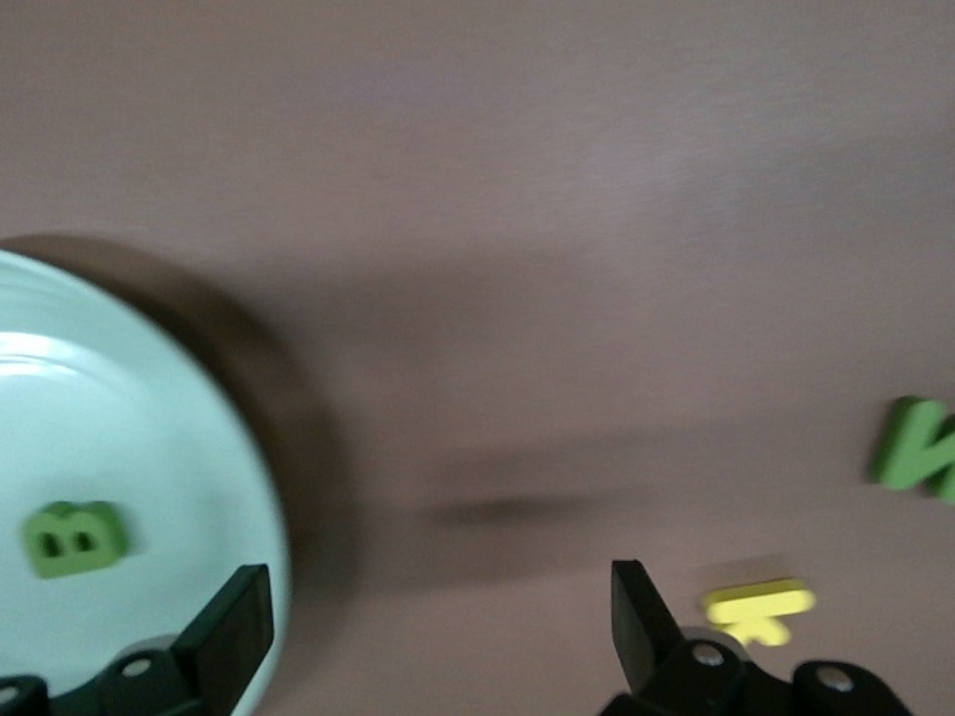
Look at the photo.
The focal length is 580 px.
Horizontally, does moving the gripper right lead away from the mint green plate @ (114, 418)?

yes

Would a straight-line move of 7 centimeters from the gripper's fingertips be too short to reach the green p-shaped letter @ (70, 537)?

yes

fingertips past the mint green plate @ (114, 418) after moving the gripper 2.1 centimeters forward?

no

